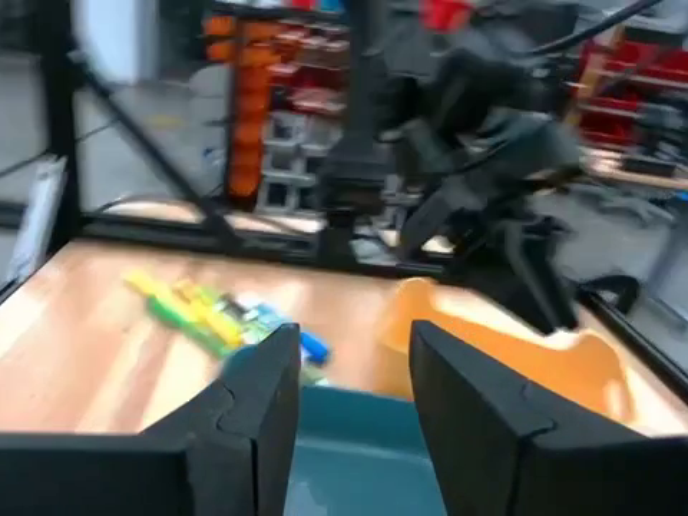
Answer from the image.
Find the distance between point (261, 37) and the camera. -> 2.28 m
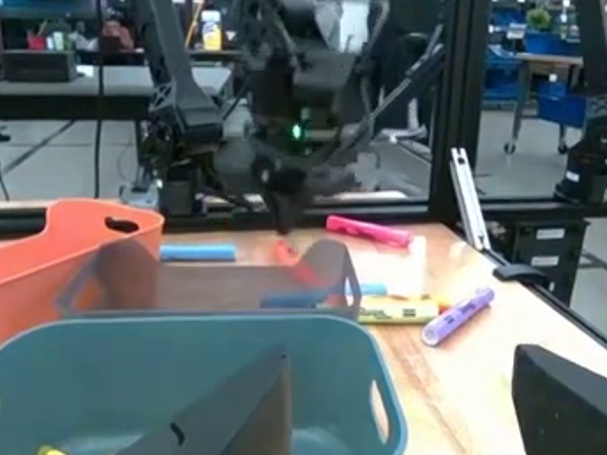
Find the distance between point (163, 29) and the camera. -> 0.70 m
